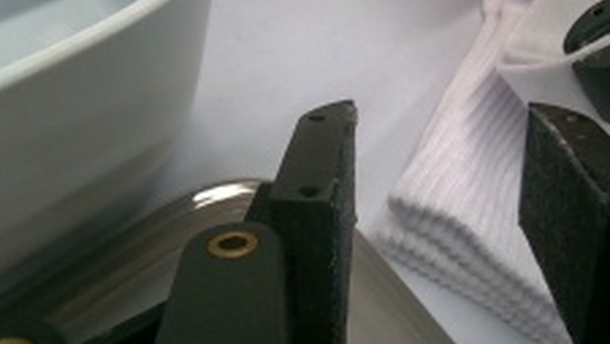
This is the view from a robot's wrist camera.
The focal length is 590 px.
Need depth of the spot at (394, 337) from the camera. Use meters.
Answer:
0.150 m.
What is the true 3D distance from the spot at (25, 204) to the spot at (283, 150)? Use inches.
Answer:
2.8 in.
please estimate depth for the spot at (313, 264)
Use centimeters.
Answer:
6.7 cm.
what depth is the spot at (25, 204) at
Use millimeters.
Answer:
115 mm.
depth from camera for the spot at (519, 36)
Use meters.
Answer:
0.163 m.
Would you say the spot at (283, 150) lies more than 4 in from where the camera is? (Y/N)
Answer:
Y.
